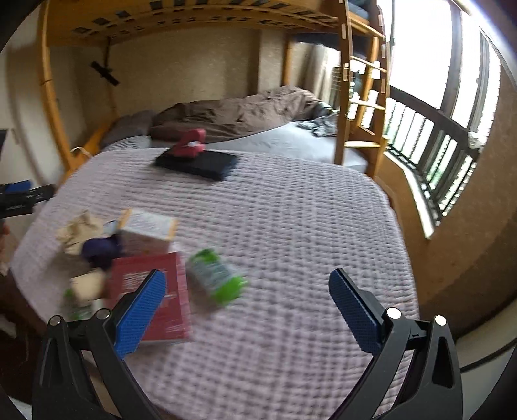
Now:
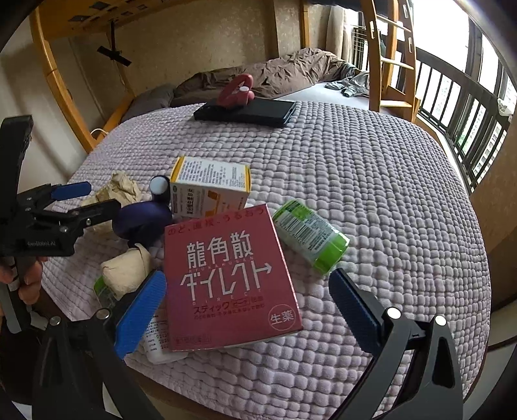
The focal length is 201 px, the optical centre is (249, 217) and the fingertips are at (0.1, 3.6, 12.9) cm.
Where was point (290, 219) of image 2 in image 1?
[199, 263]
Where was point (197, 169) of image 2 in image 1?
[139, 220]
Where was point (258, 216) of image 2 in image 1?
[172, 260]
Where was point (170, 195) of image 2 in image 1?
[120, 237]
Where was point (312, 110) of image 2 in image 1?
[254, 162]
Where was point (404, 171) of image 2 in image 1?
[325, 221]
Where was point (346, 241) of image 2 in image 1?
[239, 283]
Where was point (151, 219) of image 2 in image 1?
[107, 251]
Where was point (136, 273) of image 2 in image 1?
[96, 288]
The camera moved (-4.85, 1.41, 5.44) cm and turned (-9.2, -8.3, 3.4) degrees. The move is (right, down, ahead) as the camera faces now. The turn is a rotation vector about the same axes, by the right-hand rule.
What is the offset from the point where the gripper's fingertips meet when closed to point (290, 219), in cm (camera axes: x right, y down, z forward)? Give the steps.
In image 1: (199, 263)
Lens distortion: small
Corrected for the turn = (199, 263) rotated by (9.2, 8.3, -3.4) degrees = (232, 231)
Parallax in x = 232 - 290 = -58 px
Pixels from centre = 232 - 249 = -17 px
Depth = (focal length × move right - pixels from centre × move ahead) / parallax = (201 × (-4.85) - (-17) × 5.44) / (-58) = (-974.85 - (-92.48)) / (-58) = -882.37 / (-58) = 15.2 cm
Right of the camera = (x - centre x) × depth / focal length = (290 - 249) × 15.2 / 201 = 3.1 cm
Down from the camera = (y - centre y) × depth / focal length = (219 - 217) × 15.2 / 201 = 0.2 cm
From the fingertips = (right, down, depth) - fingertips = (3.1, 0.2, 15.2) - (0.1, 3.6, 12.9) = (3.0, -3.4, 2.3) cm
Would the fingertips close on that exact spot? no
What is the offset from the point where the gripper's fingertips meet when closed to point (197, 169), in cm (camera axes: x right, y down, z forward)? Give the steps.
In image 1: (139, 220)
Lens distortion: too large to triangulate
Depth by eye ≈ 14.7 cm
Right of the camera ≈ -4.0 cm
Down from the camera ≈ -3.7 cm
From the fingertips = (right, down, depth) - fingertips = (-4.0, -3.7, 14.7) - (0.1, 3.6, 12.9) = (-4.1, -7.3, 1.8) cm
Would the fingertips close on that exact spot? no
